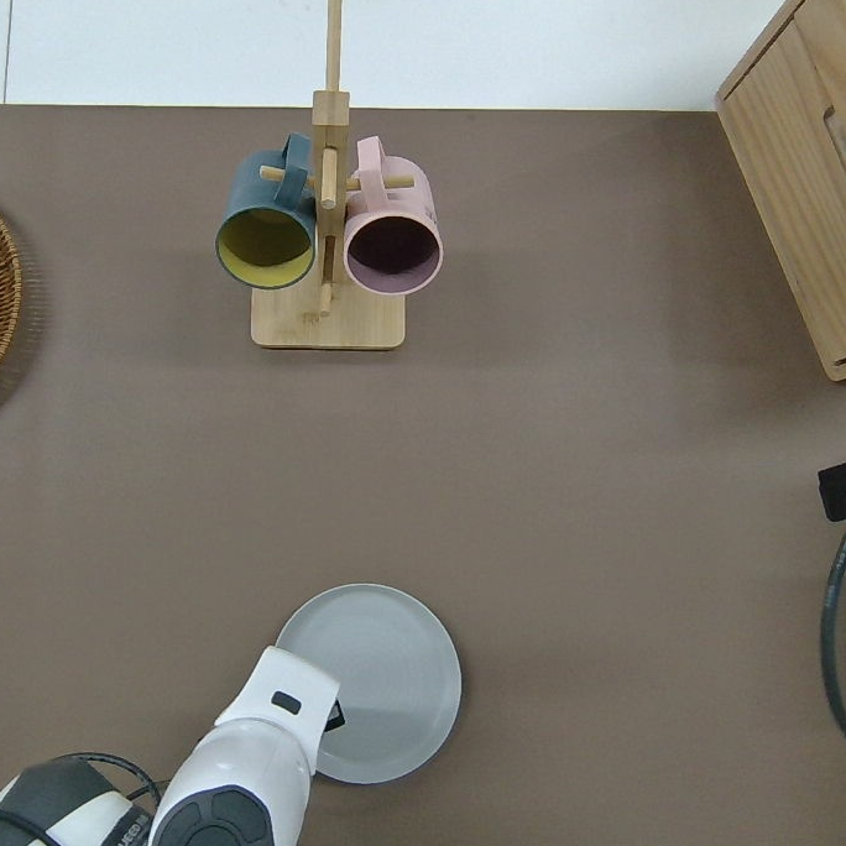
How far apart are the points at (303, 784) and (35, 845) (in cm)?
17.4
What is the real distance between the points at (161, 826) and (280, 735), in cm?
13.4
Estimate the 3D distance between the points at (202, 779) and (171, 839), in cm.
3.5
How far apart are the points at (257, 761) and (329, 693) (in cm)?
11.3
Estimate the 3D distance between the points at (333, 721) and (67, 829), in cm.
27.1
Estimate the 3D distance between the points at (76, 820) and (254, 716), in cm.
13.9
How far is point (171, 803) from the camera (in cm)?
49.2
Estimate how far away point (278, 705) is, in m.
0.622
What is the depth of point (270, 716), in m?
0.619
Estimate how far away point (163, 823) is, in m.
0.478
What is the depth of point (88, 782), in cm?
54.7
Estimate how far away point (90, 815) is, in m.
0.528
